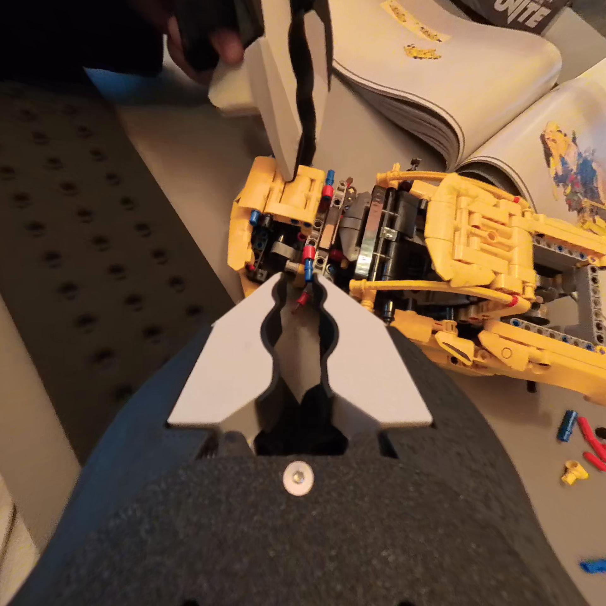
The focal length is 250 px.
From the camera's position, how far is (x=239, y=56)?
0.141 meters

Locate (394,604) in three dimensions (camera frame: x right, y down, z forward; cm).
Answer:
(1.3, 4.3, 3.6)

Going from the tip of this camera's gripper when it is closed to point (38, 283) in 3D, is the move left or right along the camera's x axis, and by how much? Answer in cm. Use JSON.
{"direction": "left", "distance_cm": 14.0}

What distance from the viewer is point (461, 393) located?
0.070 m

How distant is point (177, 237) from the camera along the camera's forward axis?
0.165m

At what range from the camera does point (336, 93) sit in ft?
0.804

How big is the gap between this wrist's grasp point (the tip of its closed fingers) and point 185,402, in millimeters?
99

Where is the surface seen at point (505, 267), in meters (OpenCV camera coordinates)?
(0.106, -0.019, 0.132)

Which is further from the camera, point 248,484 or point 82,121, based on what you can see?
point 82,121

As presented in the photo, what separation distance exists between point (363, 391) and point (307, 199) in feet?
0.411

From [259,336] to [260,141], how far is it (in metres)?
0.196

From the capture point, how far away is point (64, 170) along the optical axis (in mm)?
158

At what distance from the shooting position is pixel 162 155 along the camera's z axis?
0.651 feet

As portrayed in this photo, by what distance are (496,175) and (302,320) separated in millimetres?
202

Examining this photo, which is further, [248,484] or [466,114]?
[466,114]

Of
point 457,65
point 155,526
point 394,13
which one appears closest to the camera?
point 155,526

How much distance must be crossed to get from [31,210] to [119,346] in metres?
0.097

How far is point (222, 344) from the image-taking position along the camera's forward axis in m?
0.086

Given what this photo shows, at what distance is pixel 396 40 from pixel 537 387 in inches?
14.27

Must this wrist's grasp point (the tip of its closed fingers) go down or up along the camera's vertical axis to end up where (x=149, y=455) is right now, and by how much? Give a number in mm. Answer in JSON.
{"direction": "down", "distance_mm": 49}

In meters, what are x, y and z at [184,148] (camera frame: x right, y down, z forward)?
(-0.095, -0.123, 0.203)

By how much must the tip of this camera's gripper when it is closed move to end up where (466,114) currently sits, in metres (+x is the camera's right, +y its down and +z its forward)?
(0.142, -0.148, 0.067)

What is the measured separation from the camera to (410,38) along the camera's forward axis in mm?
277

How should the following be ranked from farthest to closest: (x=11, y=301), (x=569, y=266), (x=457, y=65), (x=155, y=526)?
(x=457, y=65)
(x=569, y=266)
(x=11, y=301)
(x=155, y=526)

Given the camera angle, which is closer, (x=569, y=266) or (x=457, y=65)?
(x=569, y=266)

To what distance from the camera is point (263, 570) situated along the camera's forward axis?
0.039m

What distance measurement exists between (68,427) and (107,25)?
10.05 inches
